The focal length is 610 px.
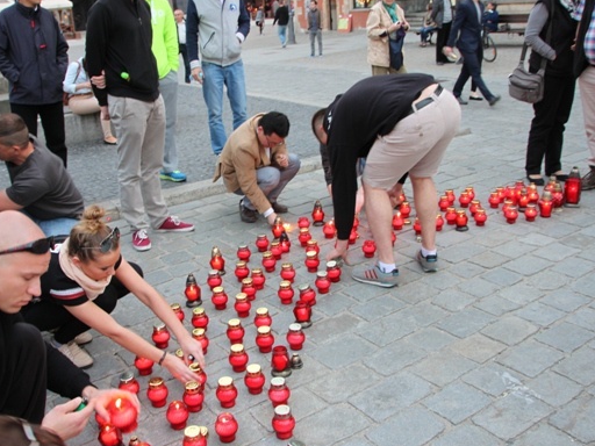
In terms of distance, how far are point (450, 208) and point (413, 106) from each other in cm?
178

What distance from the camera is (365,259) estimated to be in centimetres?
487

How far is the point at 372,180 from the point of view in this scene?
421cm

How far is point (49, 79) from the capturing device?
18.8ft

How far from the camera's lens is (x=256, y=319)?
3807mm

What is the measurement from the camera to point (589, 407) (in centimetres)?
295

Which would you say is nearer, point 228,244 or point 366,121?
point 366,121

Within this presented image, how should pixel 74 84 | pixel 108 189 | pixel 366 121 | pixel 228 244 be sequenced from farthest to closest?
1. pixel 74 84
2. pixel 108 189
3. pixel 228 244
4. pixel 366 121

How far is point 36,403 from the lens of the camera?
8.30 ft

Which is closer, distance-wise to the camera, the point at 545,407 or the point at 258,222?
the point at 545,407

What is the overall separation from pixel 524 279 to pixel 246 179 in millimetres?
2427

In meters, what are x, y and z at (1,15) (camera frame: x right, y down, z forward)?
(-2.74, -1.92, 5.55)

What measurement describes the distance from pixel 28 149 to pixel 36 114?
7.40 feet

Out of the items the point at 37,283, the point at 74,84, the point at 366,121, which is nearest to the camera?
the point at 37,283

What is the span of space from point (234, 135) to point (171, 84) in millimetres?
1541

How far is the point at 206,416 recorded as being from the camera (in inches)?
121

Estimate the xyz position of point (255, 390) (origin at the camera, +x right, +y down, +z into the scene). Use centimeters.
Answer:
(-22, 88, 321)

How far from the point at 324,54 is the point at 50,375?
19.8m

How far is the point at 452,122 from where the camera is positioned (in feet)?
13.3

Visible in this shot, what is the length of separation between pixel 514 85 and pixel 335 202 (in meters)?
2.77

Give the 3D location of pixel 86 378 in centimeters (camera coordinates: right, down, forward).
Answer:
(-98, 72, 281)

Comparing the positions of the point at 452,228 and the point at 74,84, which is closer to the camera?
the point at 452,228

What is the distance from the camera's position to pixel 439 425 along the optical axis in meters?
2.88
